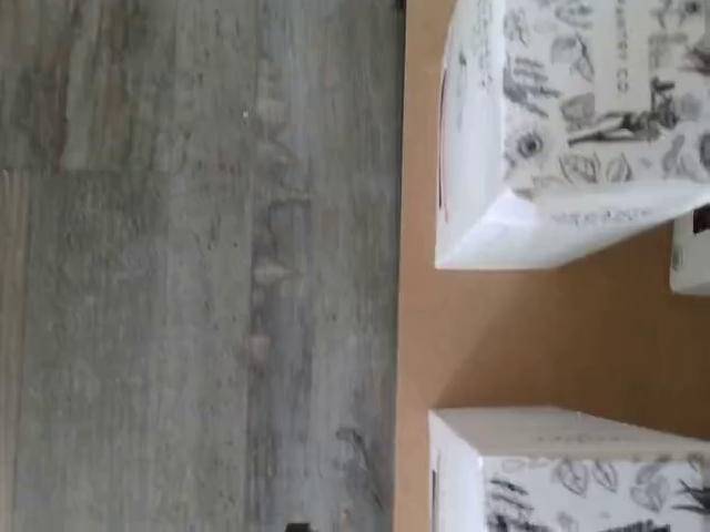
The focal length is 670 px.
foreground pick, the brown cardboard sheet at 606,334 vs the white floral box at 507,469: white floral box
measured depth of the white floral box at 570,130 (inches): 7.2
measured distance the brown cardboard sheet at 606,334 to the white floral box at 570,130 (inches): 8.0
